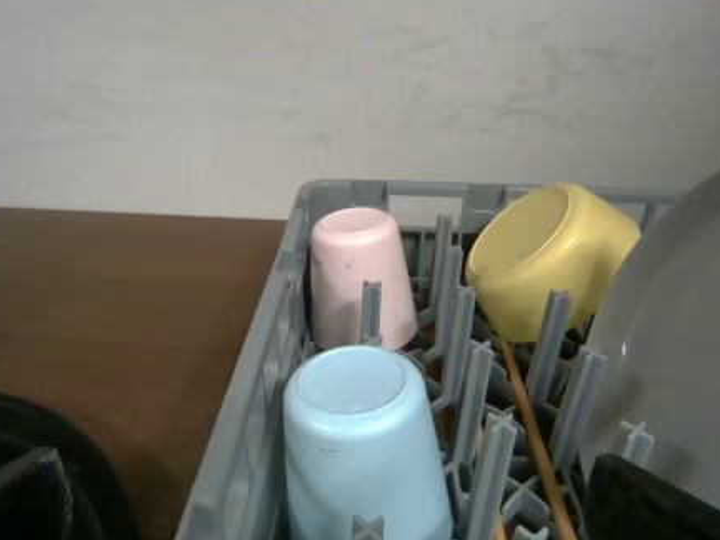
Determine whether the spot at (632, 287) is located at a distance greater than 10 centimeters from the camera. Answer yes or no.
Yes.
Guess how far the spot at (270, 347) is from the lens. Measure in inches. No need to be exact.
10 inches.
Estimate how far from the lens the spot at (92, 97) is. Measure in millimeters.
580 millimeters.
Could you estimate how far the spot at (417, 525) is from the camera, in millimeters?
219 millimeters.
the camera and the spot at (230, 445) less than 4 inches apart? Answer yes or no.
No.
